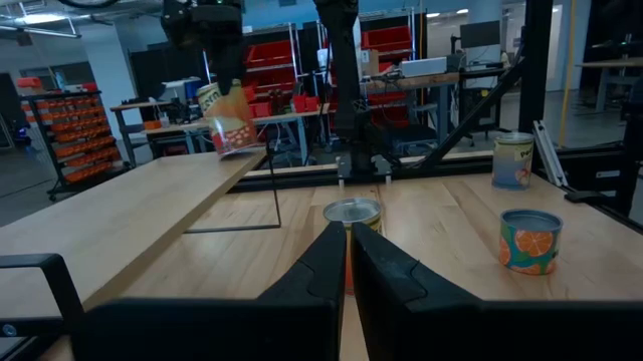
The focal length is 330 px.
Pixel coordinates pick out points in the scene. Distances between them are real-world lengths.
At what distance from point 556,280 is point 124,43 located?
224.51 inches

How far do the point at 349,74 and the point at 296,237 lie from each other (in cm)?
36.2

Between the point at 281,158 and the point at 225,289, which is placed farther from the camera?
the point at 281,158

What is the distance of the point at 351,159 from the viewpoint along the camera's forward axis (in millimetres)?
776

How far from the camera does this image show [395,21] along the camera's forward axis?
4.066m

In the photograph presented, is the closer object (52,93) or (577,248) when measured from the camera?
(577,248)

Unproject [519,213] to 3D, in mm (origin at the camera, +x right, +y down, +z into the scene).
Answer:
(250, 37, 411)

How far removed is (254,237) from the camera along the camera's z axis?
0.561 meters

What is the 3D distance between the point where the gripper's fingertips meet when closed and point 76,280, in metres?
0.191

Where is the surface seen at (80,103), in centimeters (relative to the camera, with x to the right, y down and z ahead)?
(-261.3, -86.4, 346.1)

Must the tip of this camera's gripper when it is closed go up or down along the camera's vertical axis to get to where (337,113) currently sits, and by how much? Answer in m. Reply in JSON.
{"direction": "up", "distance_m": 0.174}

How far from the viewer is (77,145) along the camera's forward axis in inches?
135.47

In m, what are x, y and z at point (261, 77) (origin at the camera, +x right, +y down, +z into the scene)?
(-0.733, -1.254, 3.827)

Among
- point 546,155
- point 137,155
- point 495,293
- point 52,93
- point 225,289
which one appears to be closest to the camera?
point 495,293

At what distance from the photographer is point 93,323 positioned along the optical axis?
1.38 inches

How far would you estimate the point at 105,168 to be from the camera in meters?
3.637

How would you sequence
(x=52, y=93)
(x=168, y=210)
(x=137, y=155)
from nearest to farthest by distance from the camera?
1. (x=168, y=210)
2. (x=52, y=93)
3. (x=137, y=155)

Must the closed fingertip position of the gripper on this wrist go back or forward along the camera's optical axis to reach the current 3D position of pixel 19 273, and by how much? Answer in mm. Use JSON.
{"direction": "forward", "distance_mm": 106}

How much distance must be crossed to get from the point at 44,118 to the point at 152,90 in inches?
60.43

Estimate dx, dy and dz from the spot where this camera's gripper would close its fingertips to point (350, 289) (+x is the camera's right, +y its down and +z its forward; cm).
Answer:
(2.1, 10.8, 28.3)

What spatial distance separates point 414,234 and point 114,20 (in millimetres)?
5653

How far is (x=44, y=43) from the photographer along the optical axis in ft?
14.795

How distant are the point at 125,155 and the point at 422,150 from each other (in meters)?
3.343

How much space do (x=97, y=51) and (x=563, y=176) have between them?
19.007ft

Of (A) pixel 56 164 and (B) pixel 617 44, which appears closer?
(A) pixel 56 164

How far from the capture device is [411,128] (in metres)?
2.987

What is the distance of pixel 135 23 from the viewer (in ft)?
15.048
